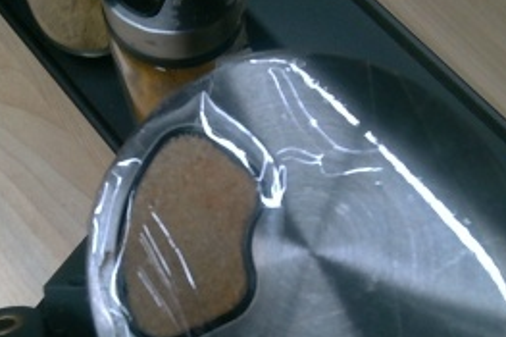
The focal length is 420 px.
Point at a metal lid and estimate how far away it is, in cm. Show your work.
Position in the image: (172, 12)
Edges: (106, 19), (241, 19)
Size in pixels = 241 - 106 = 135 px
Real size ≈ 5.2 cm
Distance = focal length · real size / size in pixels = 420 · 5.2 / 135 = 16.2 cm
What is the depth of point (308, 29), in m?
0.31
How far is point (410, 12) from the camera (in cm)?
32.5
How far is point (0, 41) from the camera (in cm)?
29.3
